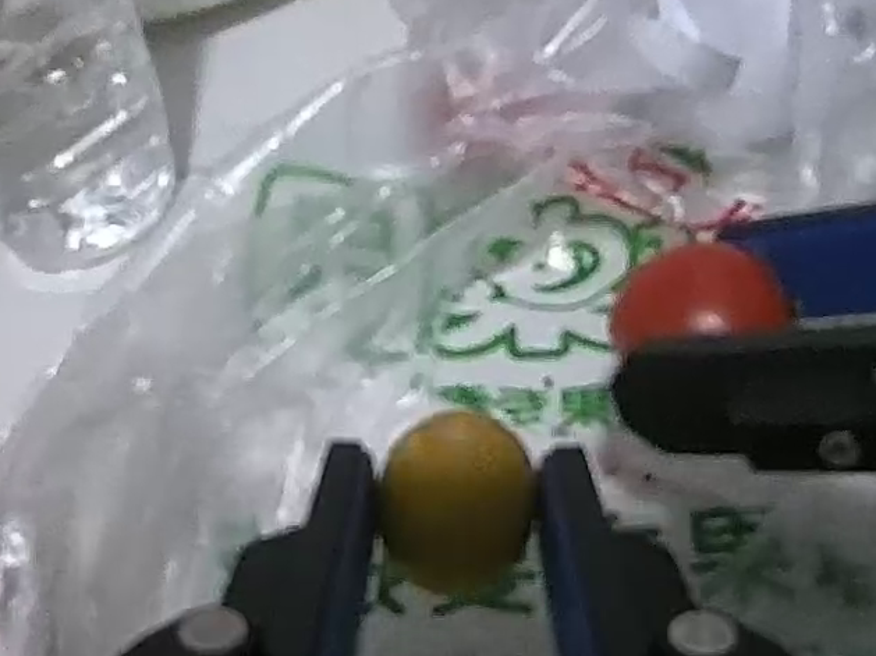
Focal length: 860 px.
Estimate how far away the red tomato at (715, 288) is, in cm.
13.6
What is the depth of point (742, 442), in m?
0.103
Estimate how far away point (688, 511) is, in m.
0.166
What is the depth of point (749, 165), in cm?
19.9
